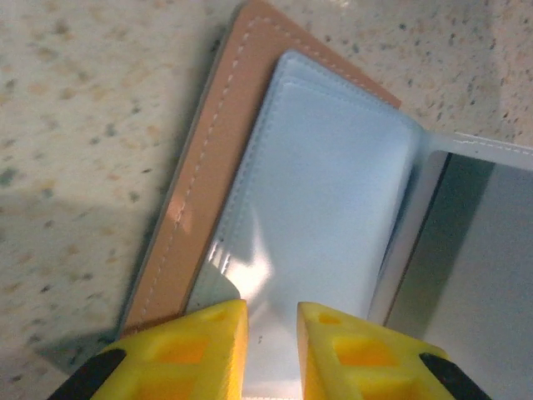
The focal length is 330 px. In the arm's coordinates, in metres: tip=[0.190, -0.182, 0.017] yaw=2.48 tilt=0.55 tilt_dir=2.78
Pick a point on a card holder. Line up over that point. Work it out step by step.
Card holder: at (208, 183)
Where the gripper would land: (266, 313)
Error right in the picture: about -0.014 m
Error up in the picture: about 0.041 m
Picture right, in the arm's axes = (cos(yaw), sin(yaw)) = (cos(2.48), sin(2.48)) = (-0.789, 0.614)
Picture up, in the arm's axes = (-sin(yaw), cos(yaw)) = (-0.614, -0.789)
Move = error right * picture right + error up * picture up = -0.014 * (-0.789, 0.614) + 0.041 * (-0.614, -0.789) = (-0.014, -0.041) m
Target = tip + move = (0.190, -0.182) + (-0.014, -0.041) = (0.176, -0.223) m
Length of the move = sqrt((-0.014)^2 + (-0.041)^2) = 0.043 m
Already lined up (within 0.02 m)? 0.043 >= 0.02, so no
